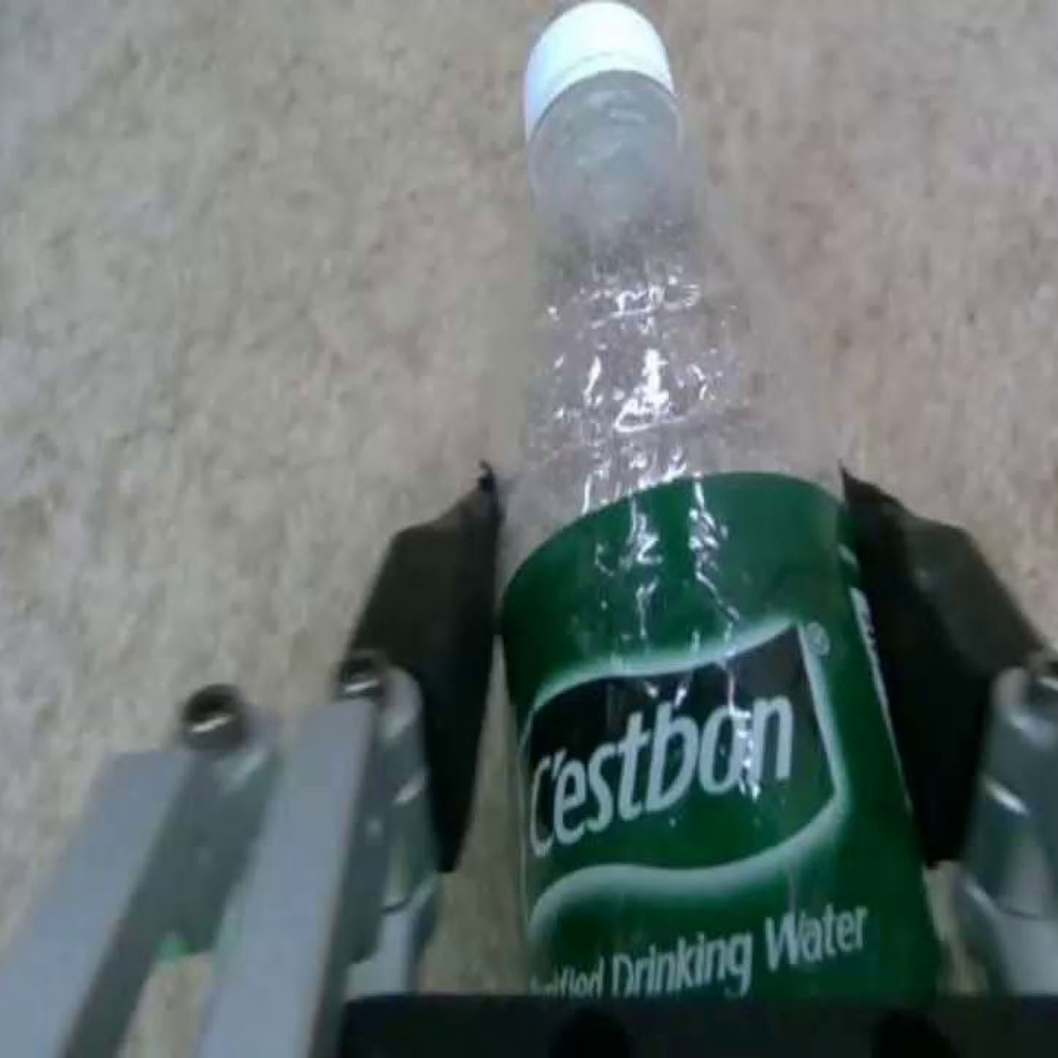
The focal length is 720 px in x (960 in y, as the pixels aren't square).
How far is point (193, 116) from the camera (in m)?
0.181
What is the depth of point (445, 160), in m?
0.171
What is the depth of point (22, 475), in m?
0.156
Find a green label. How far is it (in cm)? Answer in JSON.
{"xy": [717, 847], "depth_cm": 7.9}
